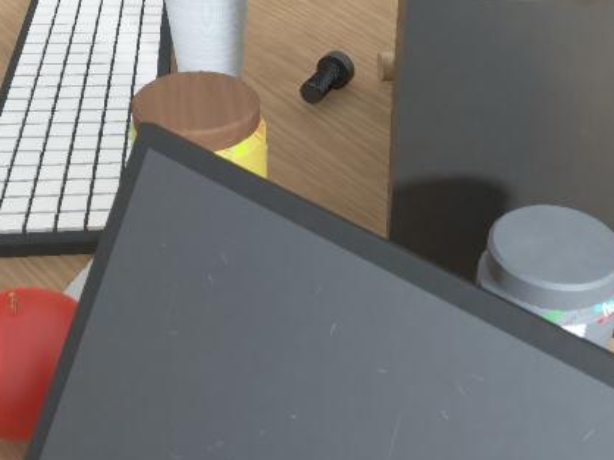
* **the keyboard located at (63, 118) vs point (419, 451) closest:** Point (419, 451).
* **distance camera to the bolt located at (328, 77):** 32.1 in.
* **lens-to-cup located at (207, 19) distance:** 29.8 in.
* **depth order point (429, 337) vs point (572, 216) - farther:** Point (572, 216).
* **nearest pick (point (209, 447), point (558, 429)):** Point (558, 429).
